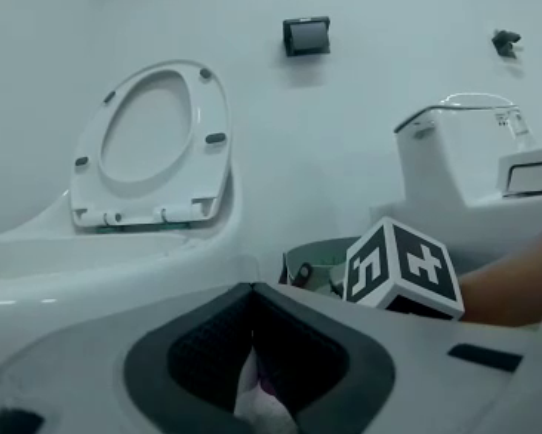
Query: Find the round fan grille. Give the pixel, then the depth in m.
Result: I don't see any round fan grille in this image.
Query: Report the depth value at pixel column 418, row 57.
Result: The distance between the lens and pixel column 418, row 57 is 0.717 metres.
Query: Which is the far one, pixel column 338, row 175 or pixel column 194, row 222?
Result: Between pixel column 338, row 175 and pixel column 194, row 222, the greater distance from the camera belongs to pixel column 338, row 175.
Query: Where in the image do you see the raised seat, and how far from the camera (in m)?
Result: column 153, row 147, 0.417 metres
